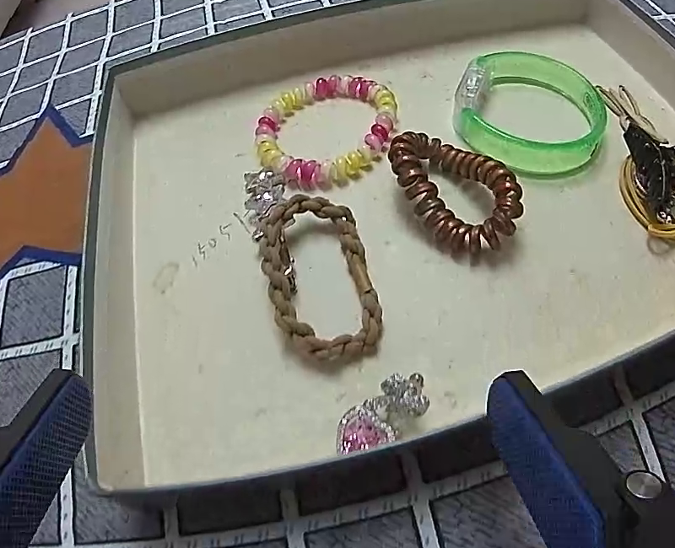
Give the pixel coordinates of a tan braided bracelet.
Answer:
(322,276)

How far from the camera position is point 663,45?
0.720ft

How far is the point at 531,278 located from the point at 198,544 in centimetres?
14.5

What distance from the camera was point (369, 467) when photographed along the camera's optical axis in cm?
15.5

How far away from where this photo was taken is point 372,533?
0.144 metres

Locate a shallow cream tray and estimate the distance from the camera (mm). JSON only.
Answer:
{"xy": [189, 58], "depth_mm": 242}

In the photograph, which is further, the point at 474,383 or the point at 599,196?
the point at 599,196

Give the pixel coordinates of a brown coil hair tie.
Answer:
[456,197]

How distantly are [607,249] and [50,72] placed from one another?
35.9cm

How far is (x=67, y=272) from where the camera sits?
20.7cm

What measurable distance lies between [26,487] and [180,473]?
0.278 feet

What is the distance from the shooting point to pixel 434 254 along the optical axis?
0.629 feet

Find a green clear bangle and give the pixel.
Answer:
(531,126)

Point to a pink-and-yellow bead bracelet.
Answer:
(326, 142)

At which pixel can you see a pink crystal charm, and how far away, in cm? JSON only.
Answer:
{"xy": [378, 416], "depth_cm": 15.5}

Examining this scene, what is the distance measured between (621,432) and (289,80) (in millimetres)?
225

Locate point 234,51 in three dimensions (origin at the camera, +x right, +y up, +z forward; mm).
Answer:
(-52, 113, 245)

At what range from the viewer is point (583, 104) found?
22.5 centimetres

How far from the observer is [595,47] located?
10.28 inches

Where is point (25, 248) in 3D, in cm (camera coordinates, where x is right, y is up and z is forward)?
(-14.9, 1.0, 21.8)

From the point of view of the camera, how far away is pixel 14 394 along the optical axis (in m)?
0.176

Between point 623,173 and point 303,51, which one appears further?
point 303,51
